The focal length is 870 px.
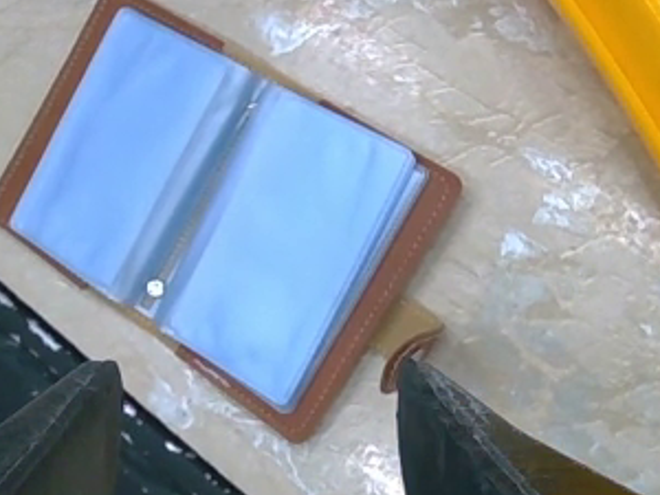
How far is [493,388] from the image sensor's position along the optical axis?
0.279 metres

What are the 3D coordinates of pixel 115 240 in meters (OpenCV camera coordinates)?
(-0.077, -0.002, 0.306)

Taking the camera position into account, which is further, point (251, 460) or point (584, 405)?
point (251, 460)

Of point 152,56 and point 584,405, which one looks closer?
point 584,405

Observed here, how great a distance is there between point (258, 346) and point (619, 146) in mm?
130

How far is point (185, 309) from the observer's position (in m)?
0.298

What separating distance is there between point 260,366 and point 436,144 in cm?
9.4

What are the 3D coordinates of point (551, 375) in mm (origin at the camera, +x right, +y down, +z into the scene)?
(68, 40, 274)

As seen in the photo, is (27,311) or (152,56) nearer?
(152,56)

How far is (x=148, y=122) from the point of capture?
30.7cm

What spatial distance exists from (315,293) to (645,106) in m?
0.113

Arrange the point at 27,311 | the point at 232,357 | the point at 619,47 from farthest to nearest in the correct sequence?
the point at 27,311 > the point at 232,357 > the point at 619,47

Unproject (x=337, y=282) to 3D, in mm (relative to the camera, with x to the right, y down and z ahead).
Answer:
(2, 12, 282)

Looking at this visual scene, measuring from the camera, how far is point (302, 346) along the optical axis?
0.284 meters

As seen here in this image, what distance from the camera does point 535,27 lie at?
11.18 inches

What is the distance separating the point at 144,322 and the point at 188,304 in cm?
2.3

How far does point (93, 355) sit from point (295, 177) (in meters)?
0.105

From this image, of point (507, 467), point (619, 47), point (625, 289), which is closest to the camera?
point (507, 467)

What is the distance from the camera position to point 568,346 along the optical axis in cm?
27.3

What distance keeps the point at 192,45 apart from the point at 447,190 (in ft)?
0.341

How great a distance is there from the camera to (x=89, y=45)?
12.77 inches

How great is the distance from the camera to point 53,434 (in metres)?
0.103

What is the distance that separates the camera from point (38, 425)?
107 mm
